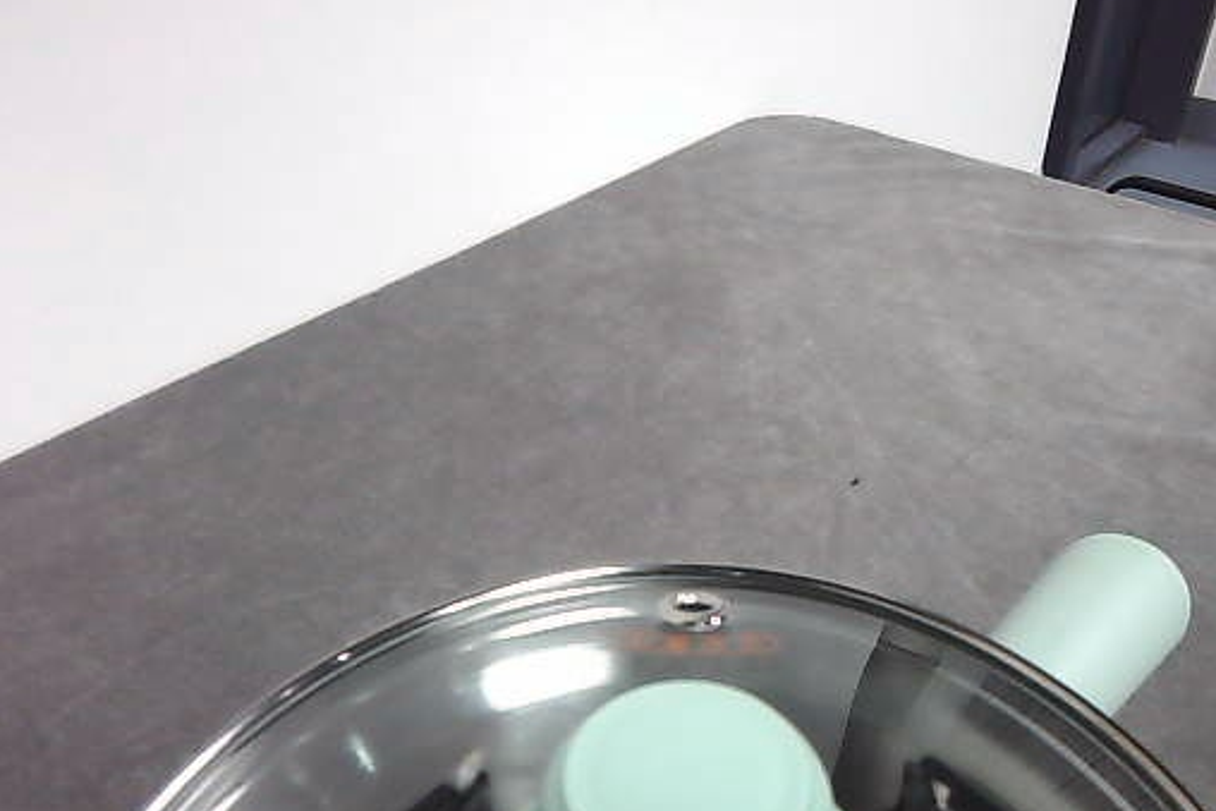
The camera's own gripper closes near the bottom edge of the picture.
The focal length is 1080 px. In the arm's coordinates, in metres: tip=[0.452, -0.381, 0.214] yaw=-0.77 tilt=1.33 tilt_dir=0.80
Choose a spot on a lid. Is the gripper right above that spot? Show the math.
Lid: pixel (487, 680)
Spot straight below the gripper: (709, 798)
Error right in the picture ~ -0.037 m
Error up in the picture ~ 0.054 m
Picture right, in the arm's axes = (cos(yaw), sin(yaw)) = (cos(-0.77), sin(-0.77)) = (0.718, -0.696)
Picture up, in the arm's axes = (-sin(yaw), cos(yaw)) = (0.696, 0.718)
Move = error right * picture right + error up * picture up = -0.037 * (0.718, -0.696) + 0.054 * (0.696, 0.718) = (0.011, 0.065) m
Target = tip + move = (0.452, -0.381) + (0.011, 0.065) = (0.463, -0.316) m
Distance to move = sqrt(0.011**2 + 0.065**2) = 0.066 m
Lined up (within 0.02 m)? 0.066 >= 0.02, so no
